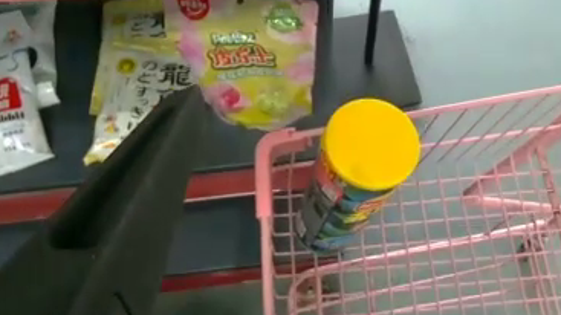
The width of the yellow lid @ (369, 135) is 6.6 cm.
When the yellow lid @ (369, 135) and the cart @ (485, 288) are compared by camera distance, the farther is the cart.
